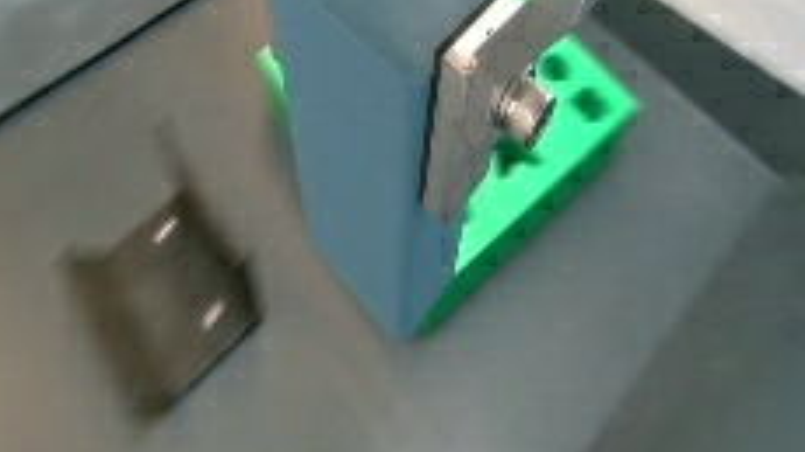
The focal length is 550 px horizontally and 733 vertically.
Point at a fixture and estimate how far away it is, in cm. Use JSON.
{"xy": [169, 292], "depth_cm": 43.6}
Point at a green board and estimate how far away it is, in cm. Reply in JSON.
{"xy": [554, 145], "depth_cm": 43.5}
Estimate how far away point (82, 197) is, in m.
0.483
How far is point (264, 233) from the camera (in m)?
0.465
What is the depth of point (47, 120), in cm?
52.1
